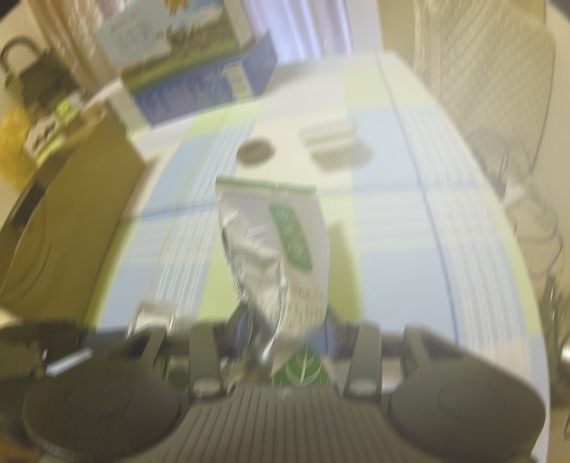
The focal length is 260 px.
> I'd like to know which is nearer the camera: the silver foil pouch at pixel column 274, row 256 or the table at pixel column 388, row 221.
the silver foil pouch
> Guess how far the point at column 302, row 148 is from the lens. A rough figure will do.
333 millimeters
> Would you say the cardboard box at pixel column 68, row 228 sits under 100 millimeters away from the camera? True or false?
false
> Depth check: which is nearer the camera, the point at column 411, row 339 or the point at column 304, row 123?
the point at column 411, row 339
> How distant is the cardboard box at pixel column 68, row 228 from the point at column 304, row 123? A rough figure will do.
363 millimeters
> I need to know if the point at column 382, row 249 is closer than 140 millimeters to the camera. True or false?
false
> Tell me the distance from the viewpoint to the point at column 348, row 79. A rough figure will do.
419 millimeters
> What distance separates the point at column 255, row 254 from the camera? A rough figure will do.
131 millimeters
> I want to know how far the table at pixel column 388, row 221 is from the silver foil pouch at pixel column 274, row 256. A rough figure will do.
159 millimeters
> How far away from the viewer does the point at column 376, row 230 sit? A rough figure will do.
240 millimeters
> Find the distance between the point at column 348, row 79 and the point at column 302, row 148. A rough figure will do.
224 millimeters
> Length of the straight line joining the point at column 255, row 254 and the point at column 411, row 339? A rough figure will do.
83 millimeters
